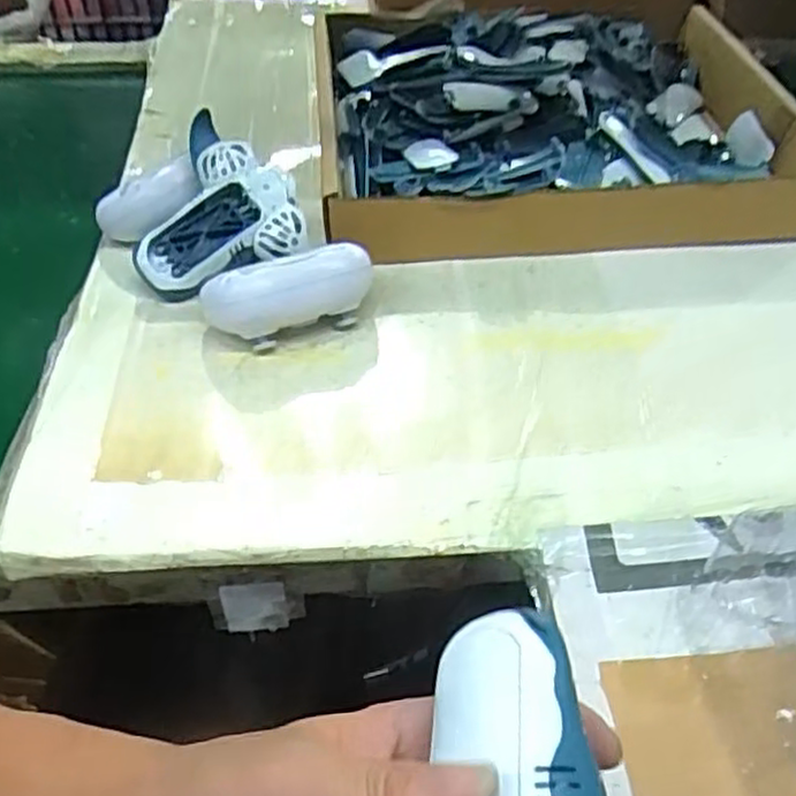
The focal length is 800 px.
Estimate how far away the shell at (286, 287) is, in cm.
51.7
